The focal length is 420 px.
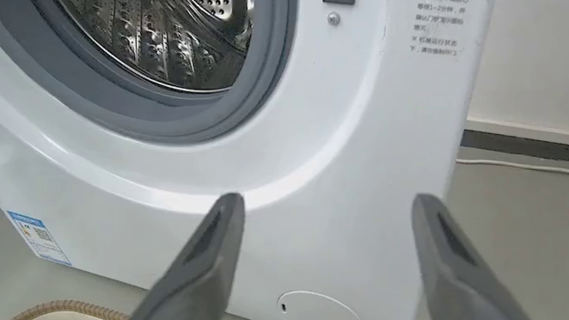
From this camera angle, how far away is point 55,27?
485 millimetres

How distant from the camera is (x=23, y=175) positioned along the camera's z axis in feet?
1.820

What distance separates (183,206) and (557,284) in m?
0.577

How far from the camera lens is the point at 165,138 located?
0.444 meters

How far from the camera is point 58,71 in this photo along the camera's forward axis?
1.502 feet

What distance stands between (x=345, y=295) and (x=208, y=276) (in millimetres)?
409

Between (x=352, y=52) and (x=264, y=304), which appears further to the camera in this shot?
(x=264, y=304)

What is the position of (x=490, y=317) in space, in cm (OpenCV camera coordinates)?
(3.6, 2.8, 6.9)

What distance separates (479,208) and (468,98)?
21.94 inches

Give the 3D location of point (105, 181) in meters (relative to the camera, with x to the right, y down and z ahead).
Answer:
(-0.209, 0.026, 0.506)

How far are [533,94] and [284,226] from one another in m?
0.622

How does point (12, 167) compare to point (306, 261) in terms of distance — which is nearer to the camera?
point (306, 261)

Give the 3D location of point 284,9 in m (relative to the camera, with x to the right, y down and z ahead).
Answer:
(0.001, -0.107, 0.306)

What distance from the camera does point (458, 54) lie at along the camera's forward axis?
25.8 centimetres

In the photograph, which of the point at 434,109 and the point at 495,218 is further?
the point at 495,218

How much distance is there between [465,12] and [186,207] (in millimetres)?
345

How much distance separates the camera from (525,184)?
0.793m

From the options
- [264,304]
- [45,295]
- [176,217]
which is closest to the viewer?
[176,217]

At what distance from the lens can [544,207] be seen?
74.1cm

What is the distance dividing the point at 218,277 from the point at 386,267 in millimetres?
352

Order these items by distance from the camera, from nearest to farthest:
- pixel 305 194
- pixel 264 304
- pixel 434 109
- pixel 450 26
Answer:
pixel 450 26 < pixel 434 109 < pixel 305 194 < pixel 264 304

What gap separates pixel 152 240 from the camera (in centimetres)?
53.8

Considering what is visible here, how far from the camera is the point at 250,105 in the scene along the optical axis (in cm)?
37.1
